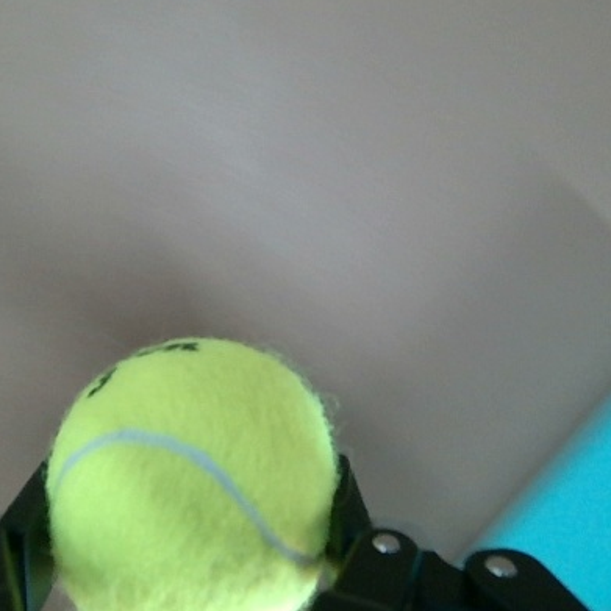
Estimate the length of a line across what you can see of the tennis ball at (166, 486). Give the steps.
Physical size ≈ 6.2 cm
Edge pixels: (47, 486), (335, 486)
Size in the image = 335 − 47 = 288 px
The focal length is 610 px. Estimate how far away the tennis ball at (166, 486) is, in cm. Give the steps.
Distance = focal length × physical size ÷ size in the image = 610 × 6.2 ÷ 288 = 13.1 cm
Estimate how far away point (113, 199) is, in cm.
28.0
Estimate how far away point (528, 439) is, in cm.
30.1
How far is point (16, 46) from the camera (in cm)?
27.2
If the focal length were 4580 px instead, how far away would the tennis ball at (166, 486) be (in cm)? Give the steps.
Distance = focal length × physical size ÷ size in the image = 4580 × 6.2 ÷ 288 = 98.6 cm
